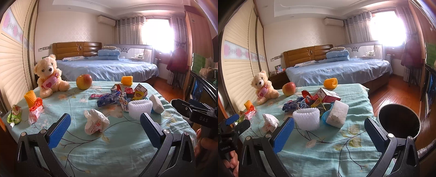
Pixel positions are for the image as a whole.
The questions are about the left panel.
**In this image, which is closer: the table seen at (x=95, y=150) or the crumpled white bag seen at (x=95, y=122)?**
The table.

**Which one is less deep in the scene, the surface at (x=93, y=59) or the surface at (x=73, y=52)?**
The surface at (x=93, y=59).

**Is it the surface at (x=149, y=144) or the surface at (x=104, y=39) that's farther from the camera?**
The surface at (x=104, y=39).

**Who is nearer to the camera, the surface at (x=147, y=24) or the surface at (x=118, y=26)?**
The surface at (x=147, y=24).

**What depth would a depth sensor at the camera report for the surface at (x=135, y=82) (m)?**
0.57 meters.

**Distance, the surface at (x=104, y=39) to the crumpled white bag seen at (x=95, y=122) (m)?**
3.45 meters.

